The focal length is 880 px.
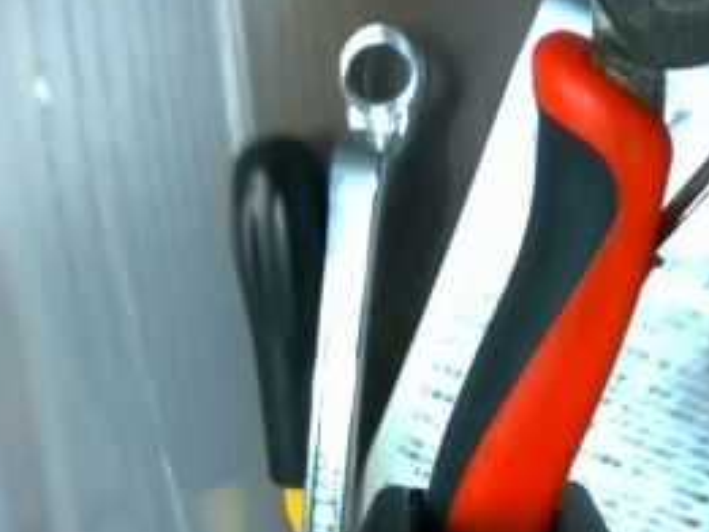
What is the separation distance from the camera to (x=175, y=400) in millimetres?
227

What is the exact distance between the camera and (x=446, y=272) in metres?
0.19

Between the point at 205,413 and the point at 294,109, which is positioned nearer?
the point at 294,109

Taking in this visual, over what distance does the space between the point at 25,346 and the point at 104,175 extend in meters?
0.05

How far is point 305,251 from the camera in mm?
201

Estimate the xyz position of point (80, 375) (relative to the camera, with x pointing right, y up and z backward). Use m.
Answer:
(-0.067, -0.027, -0.230)

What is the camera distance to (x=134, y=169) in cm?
21.6

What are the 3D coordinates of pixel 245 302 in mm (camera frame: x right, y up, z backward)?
(-25, -8, -213)

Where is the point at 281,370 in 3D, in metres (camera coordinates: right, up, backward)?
(-0.016, -0.024, -0.208)

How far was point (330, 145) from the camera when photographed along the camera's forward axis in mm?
206

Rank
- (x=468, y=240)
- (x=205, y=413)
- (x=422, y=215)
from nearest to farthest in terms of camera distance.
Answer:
(x=468, y=240)
(x=422, y=215)
(x=205, y=413)

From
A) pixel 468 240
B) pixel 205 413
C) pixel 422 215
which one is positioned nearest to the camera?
pixel 468 240

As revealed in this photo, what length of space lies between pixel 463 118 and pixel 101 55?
0.278ft

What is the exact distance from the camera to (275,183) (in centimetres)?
20.0

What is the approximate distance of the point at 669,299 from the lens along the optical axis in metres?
0.17

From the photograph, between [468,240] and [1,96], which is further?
[1,96]

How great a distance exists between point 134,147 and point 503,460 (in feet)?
0.51

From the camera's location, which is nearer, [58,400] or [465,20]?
[465,20]

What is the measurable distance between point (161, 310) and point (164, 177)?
0.03 meters

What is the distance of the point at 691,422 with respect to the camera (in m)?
0.17

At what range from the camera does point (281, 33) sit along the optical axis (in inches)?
7.97

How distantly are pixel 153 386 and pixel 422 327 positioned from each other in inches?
2.92

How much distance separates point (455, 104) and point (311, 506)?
0.10m
